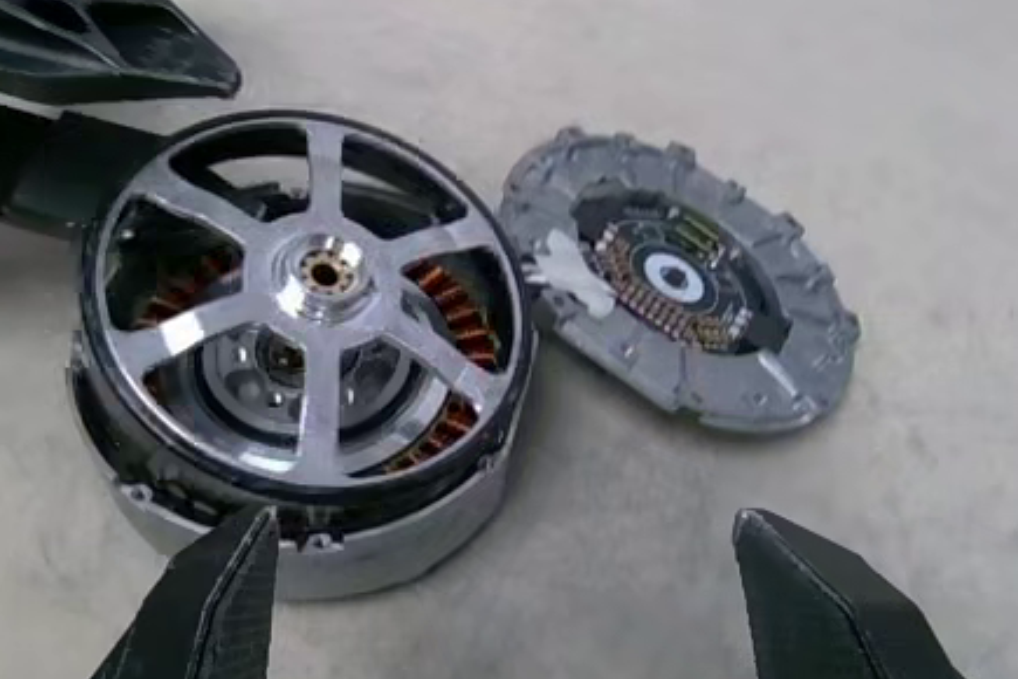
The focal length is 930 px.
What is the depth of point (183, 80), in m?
0.14
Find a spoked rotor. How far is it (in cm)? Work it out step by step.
Pixel: (307, 326)
Opposite edges: (80, 298), (523, 409)
Size in the image = √((523 - 80)² + (409 - 298)²) = 457 px
True size ≈ 8.0 cm
Depth = focal length × true size / size in the image = 930 × 8.0 / 457 = 16.3 cm
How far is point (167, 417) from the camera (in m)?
0.15
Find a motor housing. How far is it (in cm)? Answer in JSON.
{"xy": [375, 527], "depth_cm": 15.7}
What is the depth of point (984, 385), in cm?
21.6
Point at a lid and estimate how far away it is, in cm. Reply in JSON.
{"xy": [691, 300], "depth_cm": 20.8}
